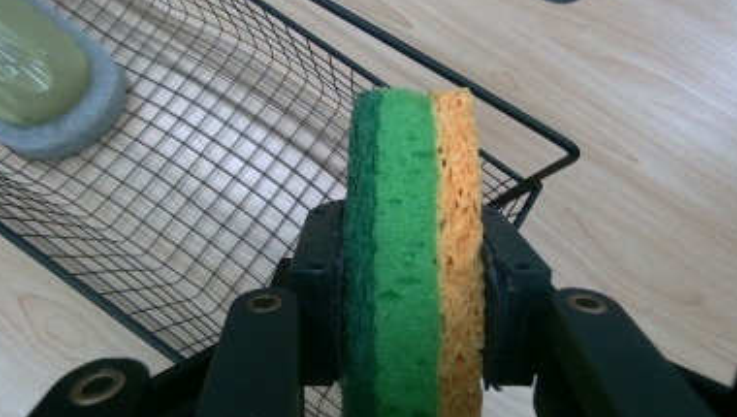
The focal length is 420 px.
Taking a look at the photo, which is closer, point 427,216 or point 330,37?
point 427,216

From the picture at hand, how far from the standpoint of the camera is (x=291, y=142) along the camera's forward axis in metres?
0.261

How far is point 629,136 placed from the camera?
0.280 meters

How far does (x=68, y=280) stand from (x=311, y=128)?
0.153 m

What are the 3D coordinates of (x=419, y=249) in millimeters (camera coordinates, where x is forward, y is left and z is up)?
(77, -9, -7)

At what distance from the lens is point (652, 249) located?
0.263m

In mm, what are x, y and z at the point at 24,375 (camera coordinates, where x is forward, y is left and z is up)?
(222, 184, -89)

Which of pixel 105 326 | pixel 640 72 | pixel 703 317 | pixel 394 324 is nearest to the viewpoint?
pixel 394 324

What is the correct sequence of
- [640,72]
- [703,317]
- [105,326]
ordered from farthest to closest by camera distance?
[640,72]
[703,317]
[105,326]

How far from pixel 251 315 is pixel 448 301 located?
3.4 centimetres

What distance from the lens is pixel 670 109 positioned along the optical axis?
0.287 m

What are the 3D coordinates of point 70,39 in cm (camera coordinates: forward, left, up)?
(24.2, 17.3, 9.8)

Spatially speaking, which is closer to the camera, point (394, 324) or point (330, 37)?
point (394, 324)

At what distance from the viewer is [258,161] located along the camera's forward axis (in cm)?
25.7

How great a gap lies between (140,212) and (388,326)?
0.724 ft

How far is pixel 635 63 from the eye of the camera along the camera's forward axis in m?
0.294

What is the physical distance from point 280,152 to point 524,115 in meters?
0.158

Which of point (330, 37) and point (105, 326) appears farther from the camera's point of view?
point (330, 37)

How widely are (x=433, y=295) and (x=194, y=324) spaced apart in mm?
196

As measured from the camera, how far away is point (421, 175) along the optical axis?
0.082m

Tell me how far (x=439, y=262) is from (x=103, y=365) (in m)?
0.055

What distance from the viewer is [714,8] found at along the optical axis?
309 millimetres

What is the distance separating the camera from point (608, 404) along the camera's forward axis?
0.052 metres
